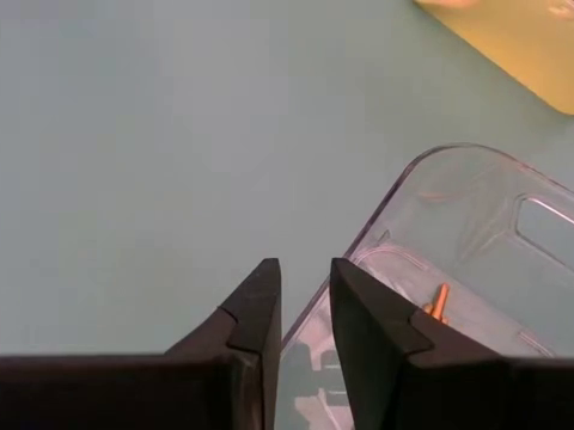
> Depth ordering question: point (377, 349) in front of point (263, 152) relative to the camera?
Yep.
> Depth ordering question: point (249, 325) in front of point (211, 303) relative to the camera?
Yep.
> how far point (556, 140) from point (263, 152)
Reply in plain English.
Best guess: 214 millimetres.
> How far is point (211, 303) from point (225, 57)? Reply in plain English.
My estimate is 182 millimetres.
> I want to know how far point (556, 140) is from the camera. Reply in plain English.
About 291 millimetres from the camera.
> How much distance separates the camera from point (87, 112)? Reply in plain English.
I'd estimate 268 millimetres.
